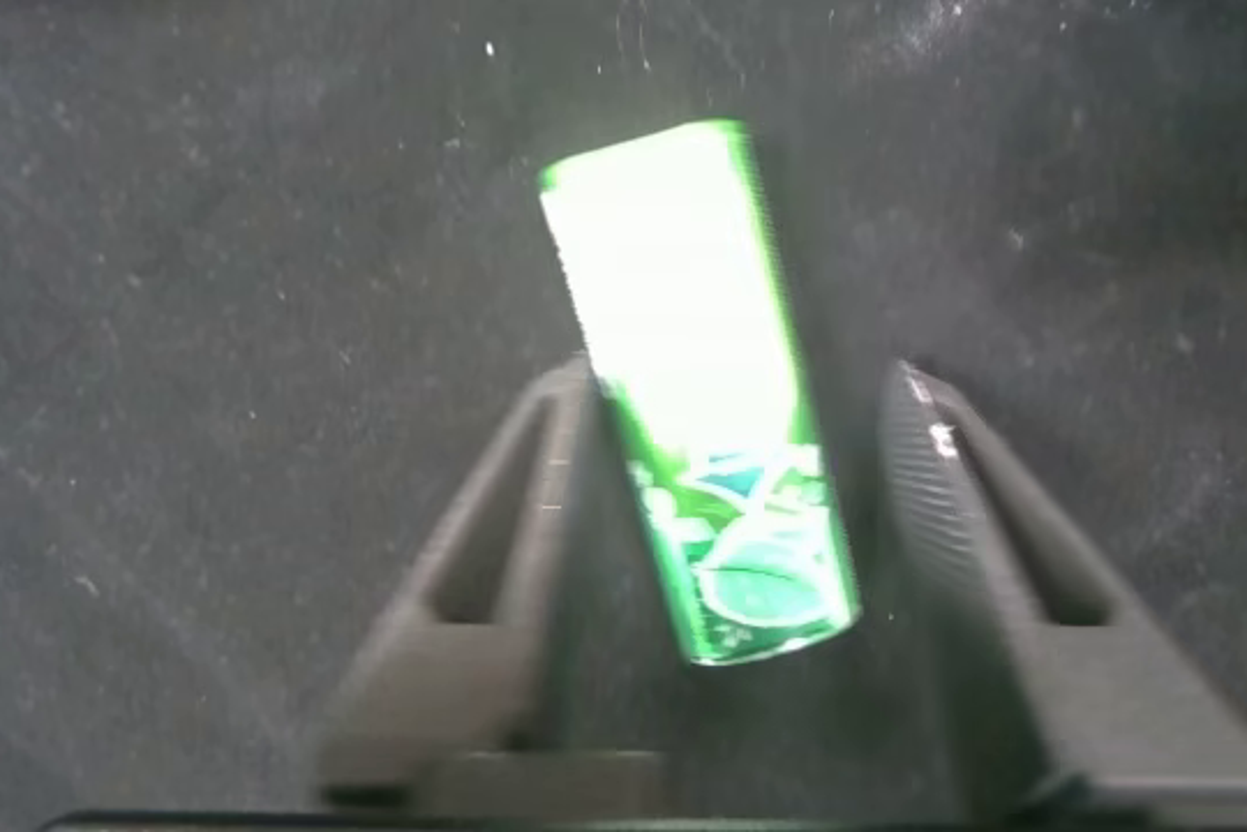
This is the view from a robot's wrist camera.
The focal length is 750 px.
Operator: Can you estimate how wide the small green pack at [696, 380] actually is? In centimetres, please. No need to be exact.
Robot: Roughly 3 centimetres.
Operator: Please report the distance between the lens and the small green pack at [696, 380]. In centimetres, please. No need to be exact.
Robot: About 11 centimetres.
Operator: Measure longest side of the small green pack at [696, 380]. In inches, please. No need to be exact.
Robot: 3 inches, roughly.
